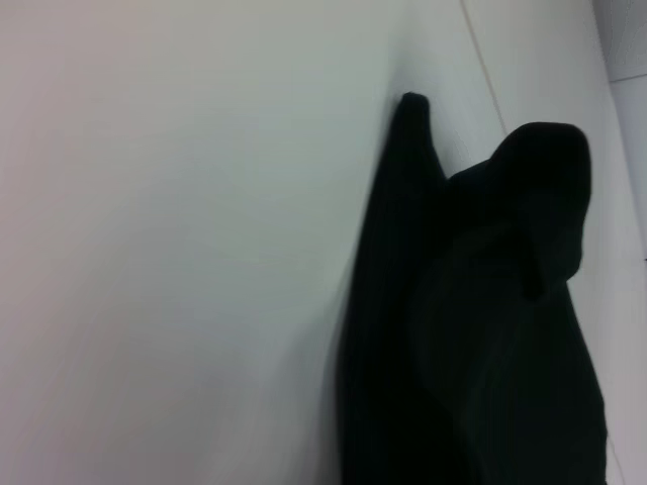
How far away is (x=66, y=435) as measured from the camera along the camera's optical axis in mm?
111

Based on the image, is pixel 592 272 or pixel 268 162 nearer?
pixel 268 162

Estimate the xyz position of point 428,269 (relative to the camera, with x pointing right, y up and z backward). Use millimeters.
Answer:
(42, -9, -231)

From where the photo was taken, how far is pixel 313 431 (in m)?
0.178

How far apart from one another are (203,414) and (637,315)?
0.933m

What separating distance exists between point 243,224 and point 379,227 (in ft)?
0.242

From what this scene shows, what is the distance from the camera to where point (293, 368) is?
0.173 meters

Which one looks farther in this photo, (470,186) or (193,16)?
(470,186)

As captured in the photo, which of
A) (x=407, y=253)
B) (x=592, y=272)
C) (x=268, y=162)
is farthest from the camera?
(x=592, y=272)

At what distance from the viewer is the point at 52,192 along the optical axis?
11.3cm

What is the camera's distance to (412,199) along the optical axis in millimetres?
241

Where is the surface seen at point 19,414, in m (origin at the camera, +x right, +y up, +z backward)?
(-0.049, -0.028, -0.104)

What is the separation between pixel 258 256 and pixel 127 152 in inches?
1.88

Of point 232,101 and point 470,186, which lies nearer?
point 232,101

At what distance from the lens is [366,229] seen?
8.58 inches

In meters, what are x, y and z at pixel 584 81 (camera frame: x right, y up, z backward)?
(0.304, 0.187, -0.704)

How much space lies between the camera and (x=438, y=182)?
0.851 ft

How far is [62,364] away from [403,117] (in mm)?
177

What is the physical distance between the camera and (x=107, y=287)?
0.121m

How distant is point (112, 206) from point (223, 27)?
0.064 metres

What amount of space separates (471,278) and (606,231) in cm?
57.8

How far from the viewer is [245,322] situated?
156 mm

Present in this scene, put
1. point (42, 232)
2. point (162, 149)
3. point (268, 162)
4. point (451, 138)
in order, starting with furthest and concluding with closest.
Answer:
point (451, 138), point (268, 162), point (162, 149), point (42, 232)
